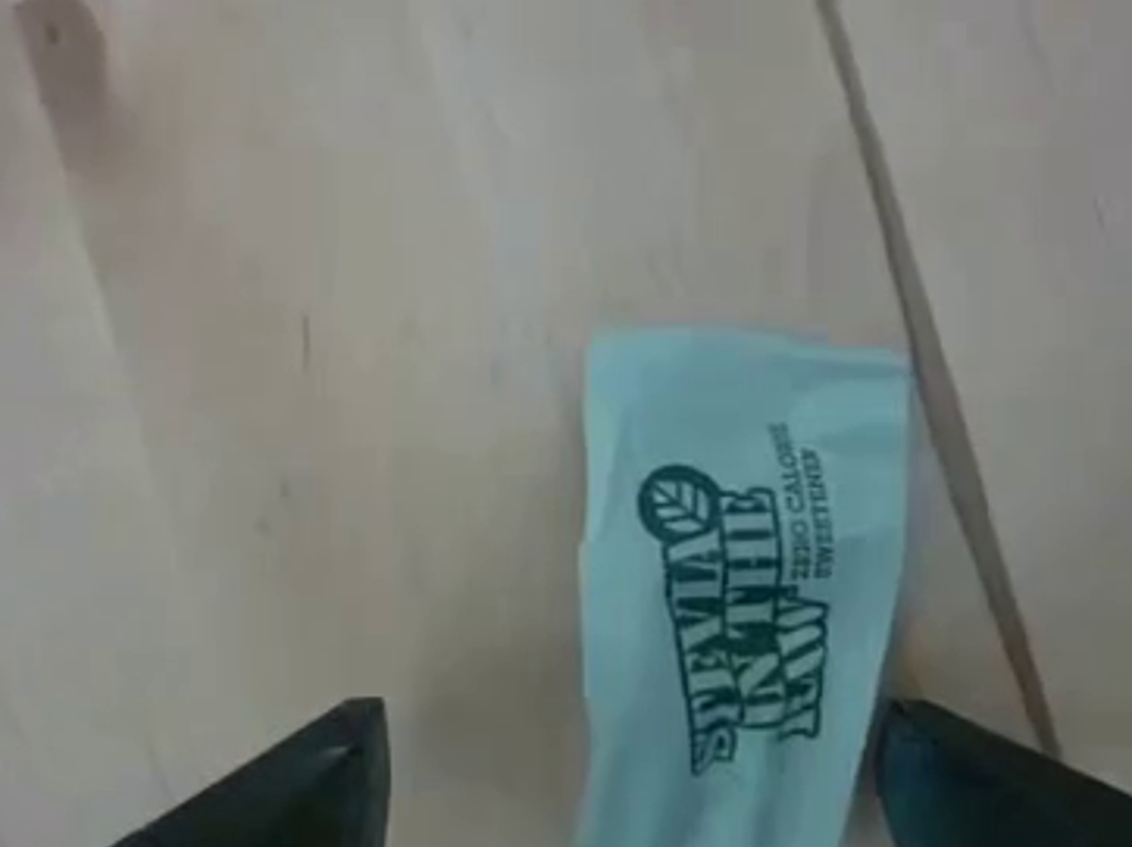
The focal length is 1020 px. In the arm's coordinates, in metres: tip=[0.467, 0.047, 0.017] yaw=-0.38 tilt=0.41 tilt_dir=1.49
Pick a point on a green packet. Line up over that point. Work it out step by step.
Green packet: pixel (745, 423)
Going straight down, the gripper lands at: (643, 746)
Offset right in the picture ≈ 0.011 m
Offset up in the picture ≈ 0.035 m
Picture right, in the arm's axes = (cos(yaw), sin(yaw)) = (cos(-0.38), sin(-0.38)) = (0.929, -0.371)
Picture up, in the arm's axes = (-sin(yaw), cos(yaw)) = (0.371, 0.929)
Move = offset right × picture right + offset up × picture up = 0.011 × (0.929, -0.371) + 0.035 × (0.371, 0.929) = (0.023, 0.028) m
New position = tip + move = (0.467, 0.047) + (0.023, 0.028) = (0.490, 0.075) m
Length of the move = √(0.023² + 0.028²) = 0.036 m
Already lined up (within 0.02 m)? 0.036 ≥ 0.02, so no
